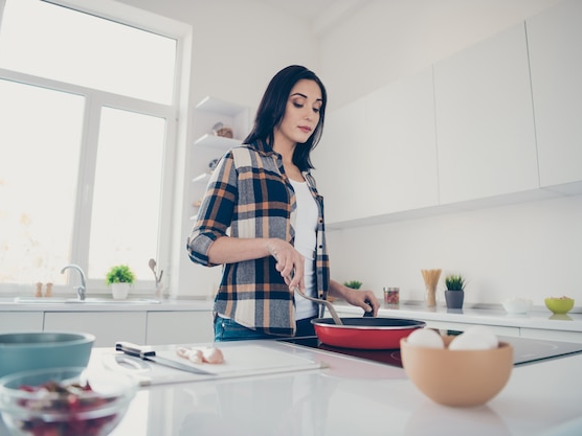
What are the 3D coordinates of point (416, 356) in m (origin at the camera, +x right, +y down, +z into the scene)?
(0.14, 0.16, 0.49)

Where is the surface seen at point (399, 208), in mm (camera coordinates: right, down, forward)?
(653, -57, 2629)

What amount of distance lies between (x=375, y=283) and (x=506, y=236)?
3.48 ft

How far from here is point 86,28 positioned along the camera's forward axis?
3.20 m

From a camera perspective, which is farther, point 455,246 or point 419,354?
point 455,246

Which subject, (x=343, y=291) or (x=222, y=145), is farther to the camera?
(x=222, y=145)

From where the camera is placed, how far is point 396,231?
10.1 ft

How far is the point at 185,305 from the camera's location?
8.28 ft

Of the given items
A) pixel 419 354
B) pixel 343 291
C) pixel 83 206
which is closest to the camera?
pixel 419 354

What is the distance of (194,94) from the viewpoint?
3316 millimetres

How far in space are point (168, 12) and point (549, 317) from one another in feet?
10.3

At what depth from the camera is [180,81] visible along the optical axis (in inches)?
138

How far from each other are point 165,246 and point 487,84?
237cm

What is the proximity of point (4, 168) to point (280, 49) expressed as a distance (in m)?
2.34

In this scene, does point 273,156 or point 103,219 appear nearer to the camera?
point 273,156

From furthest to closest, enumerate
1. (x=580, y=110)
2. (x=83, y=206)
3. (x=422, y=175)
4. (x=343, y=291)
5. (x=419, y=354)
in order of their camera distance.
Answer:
(x=83, y=206), (x=422, y=175), (x=580, y=110), (x=343, y=291), (x=419, y=354)

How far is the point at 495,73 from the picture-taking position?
2172 mm

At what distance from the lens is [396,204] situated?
265 cm

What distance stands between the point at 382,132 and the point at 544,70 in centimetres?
99

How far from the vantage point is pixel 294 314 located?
1206mm

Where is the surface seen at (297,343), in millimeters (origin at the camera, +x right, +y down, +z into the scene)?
(16, 288, 1001)

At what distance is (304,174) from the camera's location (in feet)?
4.93

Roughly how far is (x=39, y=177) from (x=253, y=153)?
220 centimetres
